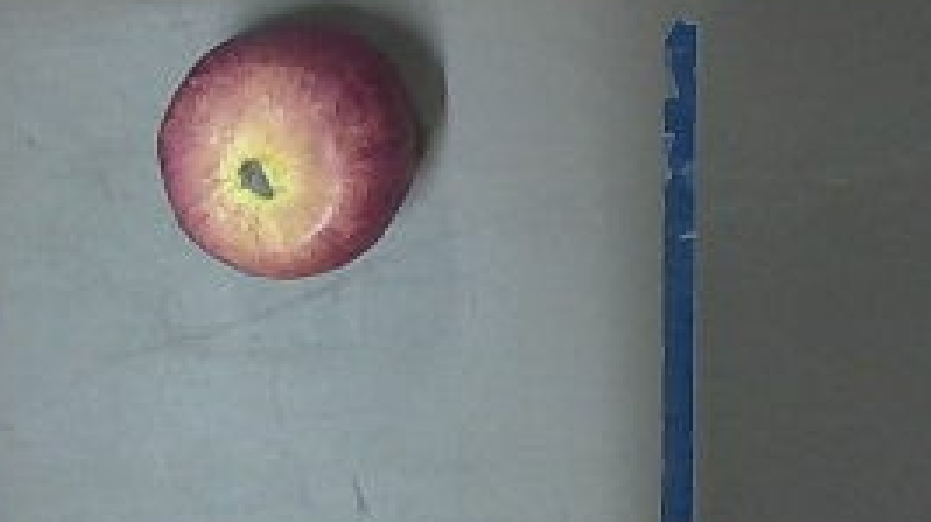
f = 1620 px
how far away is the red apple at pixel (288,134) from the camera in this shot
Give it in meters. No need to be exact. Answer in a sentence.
The camera is separated from the red apple at pixel (288,134) by 0.46 m.

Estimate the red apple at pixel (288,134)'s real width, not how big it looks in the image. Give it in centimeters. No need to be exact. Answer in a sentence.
The breadth of the red apple at pixel (288,134) is about 7 cm.

